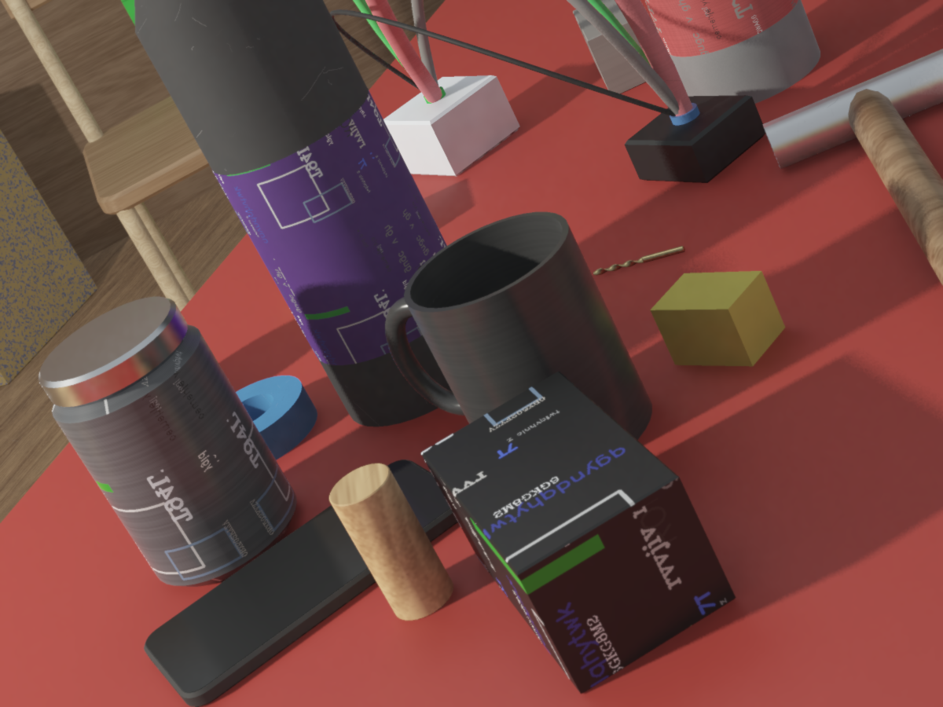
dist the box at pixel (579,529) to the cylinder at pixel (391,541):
11.7 cm.
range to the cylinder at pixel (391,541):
70.7 cm.
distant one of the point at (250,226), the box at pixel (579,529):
The point at (250,226).
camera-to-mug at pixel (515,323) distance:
73.0 cm.
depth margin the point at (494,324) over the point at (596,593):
10.7 cm.
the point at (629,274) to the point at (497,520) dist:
30.4 cm.
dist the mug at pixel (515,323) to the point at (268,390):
25.9 cm.
